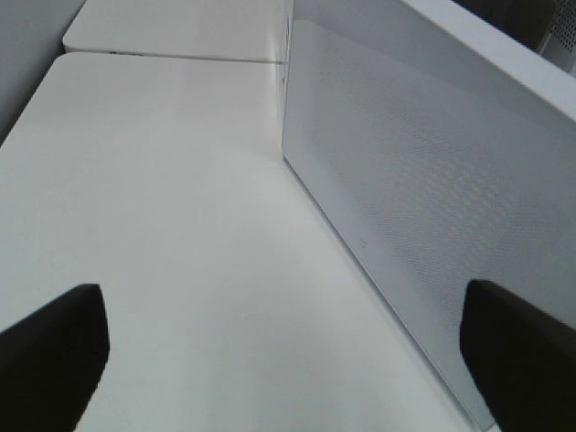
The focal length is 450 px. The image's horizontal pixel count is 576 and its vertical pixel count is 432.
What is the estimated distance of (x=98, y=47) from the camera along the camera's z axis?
0.707 metres

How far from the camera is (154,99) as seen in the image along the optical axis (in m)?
0.628

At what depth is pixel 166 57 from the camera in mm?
700

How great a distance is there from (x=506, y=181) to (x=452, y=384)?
0.648ft

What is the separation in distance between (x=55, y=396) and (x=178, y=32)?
753mm

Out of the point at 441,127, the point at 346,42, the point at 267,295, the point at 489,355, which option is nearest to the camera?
the point at 489,355

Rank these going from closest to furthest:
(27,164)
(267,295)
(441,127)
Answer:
(441,127)
(267,295)
(27,164)

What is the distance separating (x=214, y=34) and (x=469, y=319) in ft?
2.416

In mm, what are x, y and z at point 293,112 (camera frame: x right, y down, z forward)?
(6, -114, 491)

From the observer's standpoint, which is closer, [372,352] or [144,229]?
[372,352]

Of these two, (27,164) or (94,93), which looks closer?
(27,164)

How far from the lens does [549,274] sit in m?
0.253

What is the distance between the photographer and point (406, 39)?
0.297 metres

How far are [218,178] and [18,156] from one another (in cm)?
23.9

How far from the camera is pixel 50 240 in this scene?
0.463m

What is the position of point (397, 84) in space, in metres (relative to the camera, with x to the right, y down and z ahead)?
(0.078, -0.094, 0.319)

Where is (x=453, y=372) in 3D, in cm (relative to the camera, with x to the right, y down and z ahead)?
(13.3, 12.5, 37.0)

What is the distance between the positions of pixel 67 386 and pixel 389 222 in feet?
1.029

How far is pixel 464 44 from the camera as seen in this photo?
0.837ft

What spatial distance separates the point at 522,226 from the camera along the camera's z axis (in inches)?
10.22

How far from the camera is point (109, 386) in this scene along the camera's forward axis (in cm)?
37.2

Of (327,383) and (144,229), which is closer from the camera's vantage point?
(327,383)

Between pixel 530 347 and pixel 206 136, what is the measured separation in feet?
1.728
